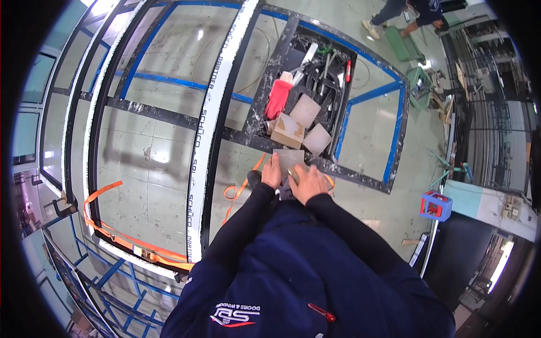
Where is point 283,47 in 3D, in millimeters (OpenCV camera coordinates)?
(16, -451, 529)

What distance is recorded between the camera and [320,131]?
2.169ft

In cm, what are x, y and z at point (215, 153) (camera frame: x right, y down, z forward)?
(-20.0, -4.9, 51.5)

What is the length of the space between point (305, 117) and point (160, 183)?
130.0 centimetres

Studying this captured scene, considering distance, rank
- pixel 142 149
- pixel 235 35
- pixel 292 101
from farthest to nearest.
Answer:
pixel 142 149 > pixel 292 101 > pixel 235 35

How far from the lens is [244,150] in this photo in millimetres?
1315

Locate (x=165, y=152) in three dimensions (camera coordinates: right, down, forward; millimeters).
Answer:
(-936, -140, 1206)

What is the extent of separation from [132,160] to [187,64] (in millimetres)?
991

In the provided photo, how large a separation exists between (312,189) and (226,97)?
0.378 meters

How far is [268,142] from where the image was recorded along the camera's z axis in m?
0.561

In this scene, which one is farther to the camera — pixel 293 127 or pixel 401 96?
pixel 401 96

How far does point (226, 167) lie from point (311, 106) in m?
0.886

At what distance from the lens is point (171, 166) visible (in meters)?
1.225

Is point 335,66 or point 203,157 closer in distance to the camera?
point 203,157

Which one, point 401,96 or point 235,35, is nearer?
point 235,35

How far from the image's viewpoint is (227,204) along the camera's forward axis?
134.0 centimetres

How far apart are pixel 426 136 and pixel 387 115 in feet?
2.946

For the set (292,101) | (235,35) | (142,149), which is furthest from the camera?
(142,149)

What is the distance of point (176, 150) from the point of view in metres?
1.223

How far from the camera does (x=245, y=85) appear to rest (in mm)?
1186

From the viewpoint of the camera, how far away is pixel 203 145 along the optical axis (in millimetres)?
476

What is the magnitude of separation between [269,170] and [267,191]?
6.9 cm

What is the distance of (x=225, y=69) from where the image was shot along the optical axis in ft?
1.498
